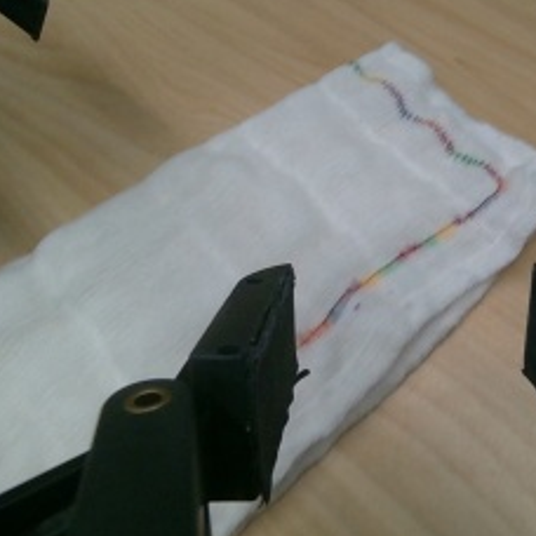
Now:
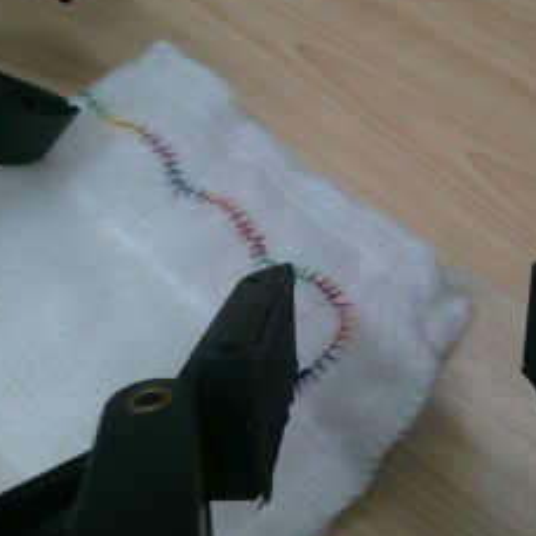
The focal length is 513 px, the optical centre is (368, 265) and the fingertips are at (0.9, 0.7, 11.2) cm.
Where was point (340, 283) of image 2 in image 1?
[496, 168]
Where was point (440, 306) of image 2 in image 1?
out of view
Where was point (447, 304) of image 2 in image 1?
out of view
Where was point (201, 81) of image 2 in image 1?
[414, 63]
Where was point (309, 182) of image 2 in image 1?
[473, 122]
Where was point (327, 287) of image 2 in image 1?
[490, 169]
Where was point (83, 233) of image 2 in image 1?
[354, 128]
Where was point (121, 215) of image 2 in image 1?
[371, 123]
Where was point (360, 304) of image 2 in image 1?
[509, 177]
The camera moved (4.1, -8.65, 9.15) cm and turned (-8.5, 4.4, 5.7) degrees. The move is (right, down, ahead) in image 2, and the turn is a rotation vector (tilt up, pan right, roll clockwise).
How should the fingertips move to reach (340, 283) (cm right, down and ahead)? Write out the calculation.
Same point in image 1: (496, 168)
Lens distortion: small
Without the rotation = (496, 168) rotated by (8.5, -4.4, -5.7) degrees = (445, 78)
Disparity in y = 78 − 283 = -205 px
Pixels from centre = 78 − 265 = -187 px
Depth = (focal length × move down − pixels from centre × move ahead) / disparity = (513 × (-8.65) − (-187) × 9.15) / (-205) = (-4437.45 − (-1711.05)) / (-205) = -2726.4 / (-205) = 13.3 cm
Right of the camera = (x − centre x) × depth / focal length = (340 − 368) × 13.3 / 513 = -0.7 cm
Down from the camera = (y − centre y) × depth / focal length = (283 − 265) × 13.3 / 513 = 0.5 cm
Offset = (right, down, depth) − fingertips = (-0.7, 0.5, 13.3) − (0.9, 0.7, 11.2) = (-1.6, -0.2, 2.1) cm
Would the fingertips close on that exact spot? no
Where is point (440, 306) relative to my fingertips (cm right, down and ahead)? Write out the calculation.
Same point in image 1: out of view, so can't triangulate
Depth by eye ≈ 13.6 cm
Right of the camera = (x − centre x) × depth / focal length = (440 − 368) × 13.6 / 513 = 1.9 cm
Down from the camera = (y − centre y) × depth / focal length = (306 − 265) × 13.6 / 513 = 1.1 cm
Offset = (right, down, depth) − fingertips = (1.9, 1.1, 13.6) − (0.9, 0.7, 11.2) = (1.0, 0.4, 2.4) cm
Would the fingertips close on that exact spot? no
